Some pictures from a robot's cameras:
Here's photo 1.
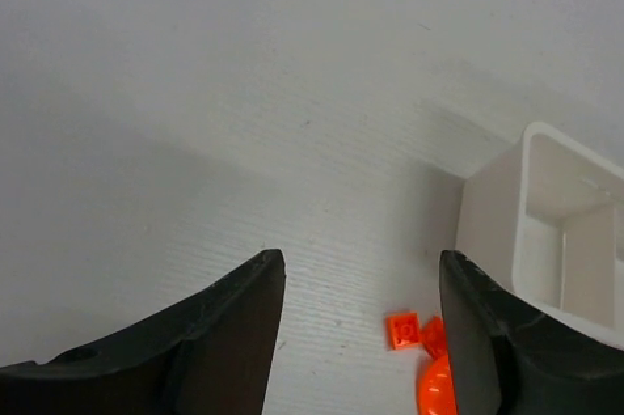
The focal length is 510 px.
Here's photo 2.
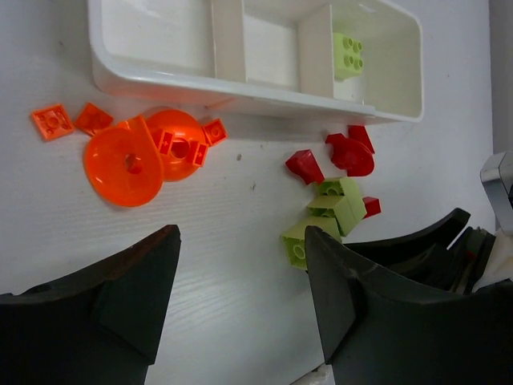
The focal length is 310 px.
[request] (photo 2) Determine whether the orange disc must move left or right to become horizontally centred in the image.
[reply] right
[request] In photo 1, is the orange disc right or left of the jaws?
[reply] right
